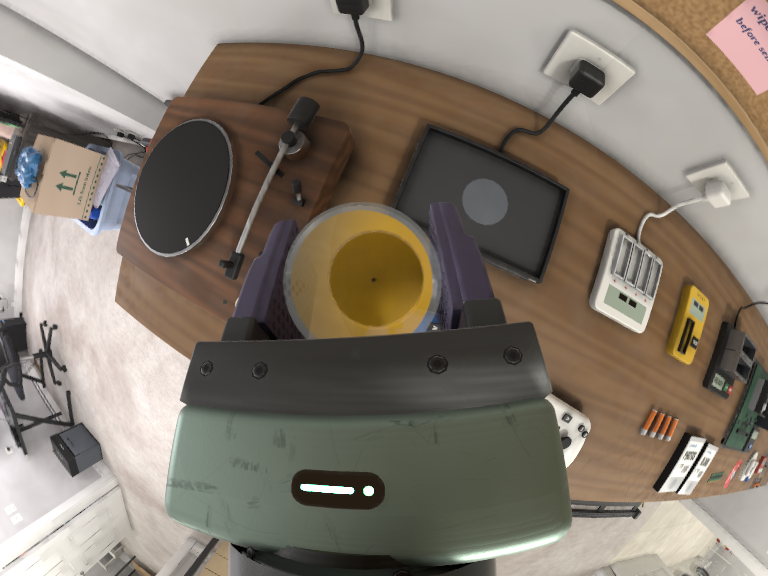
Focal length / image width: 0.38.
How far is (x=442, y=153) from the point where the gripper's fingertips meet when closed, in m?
0.266

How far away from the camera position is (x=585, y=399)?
34.7cm

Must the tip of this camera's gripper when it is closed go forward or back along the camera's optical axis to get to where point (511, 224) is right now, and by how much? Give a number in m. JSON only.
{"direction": "forward", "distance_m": 0.203}

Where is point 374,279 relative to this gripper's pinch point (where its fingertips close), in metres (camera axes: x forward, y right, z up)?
(0.010, 0.003, -0.016)

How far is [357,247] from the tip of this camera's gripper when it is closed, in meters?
0.019

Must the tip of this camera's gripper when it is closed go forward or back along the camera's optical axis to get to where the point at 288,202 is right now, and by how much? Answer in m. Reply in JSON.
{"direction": "forward", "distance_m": 0.181}

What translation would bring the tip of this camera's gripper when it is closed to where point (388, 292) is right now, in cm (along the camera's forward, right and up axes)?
(1.7, 1.0, -2.3)

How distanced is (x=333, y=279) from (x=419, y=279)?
1.74 inches

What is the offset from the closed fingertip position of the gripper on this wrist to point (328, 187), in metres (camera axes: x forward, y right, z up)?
(0.195, -0.058, 0.098)

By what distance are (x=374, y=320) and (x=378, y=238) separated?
4.2 centimetres

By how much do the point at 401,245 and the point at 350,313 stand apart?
0.044 meters

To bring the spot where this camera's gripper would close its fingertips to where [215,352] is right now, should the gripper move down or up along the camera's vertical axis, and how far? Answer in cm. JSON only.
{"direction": "down", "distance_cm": 3.8}

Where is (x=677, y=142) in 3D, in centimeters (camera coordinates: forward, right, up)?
(20.1, 38.0, 18.8)

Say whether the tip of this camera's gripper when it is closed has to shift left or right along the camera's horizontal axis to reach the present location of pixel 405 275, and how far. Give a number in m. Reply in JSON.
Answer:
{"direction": "right", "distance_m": 0.018}

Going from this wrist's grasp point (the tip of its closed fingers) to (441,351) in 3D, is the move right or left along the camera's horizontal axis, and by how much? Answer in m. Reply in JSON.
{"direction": "right", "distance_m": 0.021}

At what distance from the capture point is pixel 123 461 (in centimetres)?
140.0

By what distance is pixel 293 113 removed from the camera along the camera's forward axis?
0.264 metres

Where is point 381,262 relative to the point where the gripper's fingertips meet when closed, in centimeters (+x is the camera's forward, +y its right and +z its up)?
(1.7, 0.6, -0.7)

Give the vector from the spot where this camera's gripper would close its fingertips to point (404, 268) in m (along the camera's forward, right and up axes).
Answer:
(0.016, 0.018, -0.010)

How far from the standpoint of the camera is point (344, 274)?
5.84 inches
